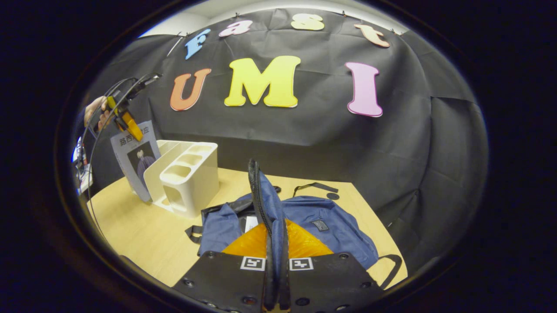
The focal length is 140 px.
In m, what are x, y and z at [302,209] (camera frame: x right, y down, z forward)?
(0.077, 0.129, 0.389)

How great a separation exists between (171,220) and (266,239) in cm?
38.8

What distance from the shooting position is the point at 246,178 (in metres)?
0.64

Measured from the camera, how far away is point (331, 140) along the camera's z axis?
0.57 meters

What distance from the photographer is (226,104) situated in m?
0.62

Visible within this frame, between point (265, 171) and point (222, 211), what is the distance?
1.254 feet

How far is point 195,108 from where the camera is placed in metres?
0.65

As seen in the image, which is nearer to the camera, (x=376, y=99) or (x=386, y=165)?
(x=376, y=99)

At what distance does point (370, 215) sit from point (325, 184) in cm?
28.3

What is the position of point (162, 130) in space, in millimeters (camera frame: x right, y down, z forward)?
(-723, -288, 668)

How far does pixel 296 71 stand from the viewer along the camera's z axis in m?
0.49

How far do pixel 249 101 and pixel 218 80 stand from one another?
25.6 centimetres

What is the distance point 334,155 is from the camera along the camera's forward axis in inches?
23.63

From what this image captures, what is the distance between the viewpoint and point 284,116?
58.3 centimetres

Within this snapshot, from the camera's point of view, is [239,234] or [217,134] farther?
[217,134]

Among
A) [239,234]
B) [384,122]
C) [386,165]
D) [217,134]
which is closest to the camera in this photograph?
[239,234]

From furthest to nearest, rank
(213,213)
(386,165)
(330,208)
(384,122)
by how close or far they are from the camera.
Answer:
(386,165)
(384,122)
(330,208)
(213,213)

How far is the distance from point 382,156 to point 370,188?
0.645 feet

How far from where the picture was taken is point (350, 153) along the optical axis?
22.83 inches

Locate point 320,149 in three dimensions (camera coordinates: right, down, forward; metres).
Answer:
(0.198, -0.102, 0.599)

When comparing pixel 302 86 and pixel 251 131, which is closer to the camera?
pixel 302 86

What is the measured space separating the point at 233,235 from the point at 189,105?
31.35 inches

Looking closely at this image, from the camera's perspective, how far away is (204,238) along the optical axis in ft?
0.86
